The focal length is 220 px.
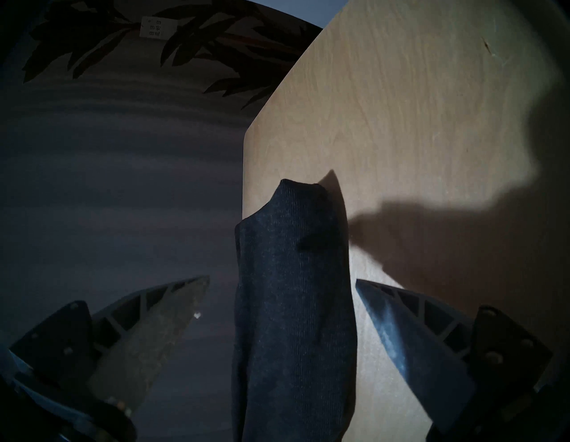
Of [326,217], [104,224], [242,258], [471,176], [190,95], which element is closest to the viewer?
[471,176]

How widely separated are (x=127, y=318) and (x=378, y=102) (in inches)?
7.04

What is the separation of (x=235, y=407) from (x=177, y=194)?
75.2 centimetres

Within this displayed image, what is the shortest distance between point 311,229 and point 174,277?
820 millimetres

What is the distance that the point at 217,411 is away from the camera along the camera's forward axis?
0.833m

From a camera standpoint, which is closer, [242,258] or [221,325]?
[242,258]

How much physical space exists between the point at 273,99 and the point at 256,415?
41.2 cm

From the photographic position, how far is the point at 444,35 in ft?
0.291

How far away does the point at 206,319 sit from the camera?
2.789ft

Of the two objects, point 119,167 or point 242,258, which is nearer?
point 242,258

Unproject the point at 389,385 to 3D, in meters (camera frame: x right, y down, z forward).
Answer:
(0.068, 0.104, 0.119)

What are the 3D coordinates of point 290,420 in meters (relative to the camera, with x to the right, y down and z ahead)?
(0.007, 0.170, 0.159)

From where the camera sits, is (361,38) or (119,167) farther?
(119,167)

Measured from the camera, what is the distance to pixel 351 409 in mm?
144

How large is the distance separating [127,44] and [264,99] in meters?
0.686

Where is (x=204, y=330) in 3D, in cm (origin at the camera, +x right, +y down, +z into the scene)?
(-31.6, 45.1, 84.5)

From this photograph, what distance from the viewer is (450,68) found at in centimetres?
9.1

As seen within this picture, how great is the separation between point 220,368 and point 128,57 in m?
1.402

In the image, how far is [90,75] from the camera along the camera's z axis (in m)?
0.694

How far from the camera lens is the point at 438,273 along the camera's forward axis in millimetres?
101

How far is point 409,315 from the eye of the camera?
70 millimetres

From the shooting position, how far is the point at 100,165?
71.8 centimetres

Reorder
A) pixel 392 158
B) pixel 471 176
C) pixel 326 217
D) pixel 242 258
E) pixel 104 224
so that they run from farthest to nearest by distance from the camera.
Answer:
pixel 104 224 > pixel 242 258 > pixel 326 217 > pixel 392 158 > pixel 471 176
